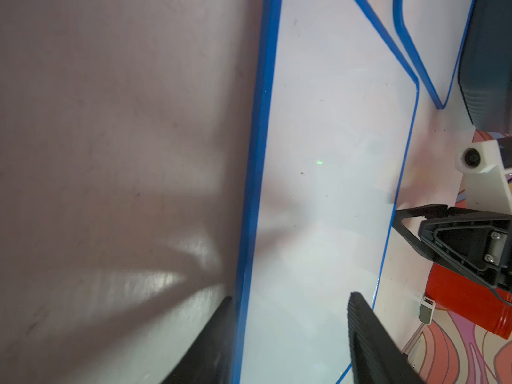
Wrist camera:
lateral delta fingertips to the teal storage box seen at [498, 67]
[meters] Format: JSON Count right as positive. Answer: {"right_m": 0.294}
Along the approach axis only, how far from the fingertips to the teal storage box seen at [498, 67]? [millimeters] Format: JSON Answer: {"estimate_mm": 272}
